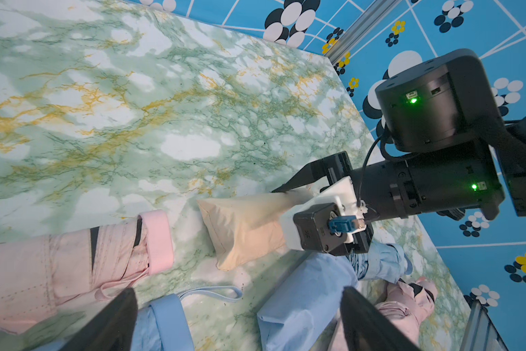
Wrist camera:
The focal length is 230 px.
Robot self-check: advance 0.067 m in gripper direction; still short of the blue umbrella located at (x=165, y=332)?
no

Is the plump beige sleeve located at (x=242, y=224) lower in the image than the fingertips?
no

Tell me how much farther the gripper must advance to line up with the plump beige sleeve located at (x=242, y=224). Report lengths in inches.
roughly 5.2 in

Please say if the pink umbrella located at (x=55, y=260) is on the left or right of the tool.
left

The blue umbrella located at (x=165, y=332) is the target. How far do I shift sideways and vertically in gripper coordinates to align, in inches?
left 2.2 in / down 4.2 in

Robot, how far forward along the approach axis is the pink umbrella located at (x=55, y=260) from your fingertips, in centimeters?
roughly 5.6 cm

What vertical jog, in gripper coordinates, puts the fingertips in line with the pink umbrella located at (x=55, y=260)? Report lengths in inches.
down 1.6 in

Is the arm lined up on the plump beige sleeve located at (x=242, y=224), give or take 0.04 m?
no

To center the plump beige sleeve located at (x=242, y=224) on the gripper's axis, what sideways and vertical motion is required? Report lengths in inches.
right 0.4 in / down 2.8 in

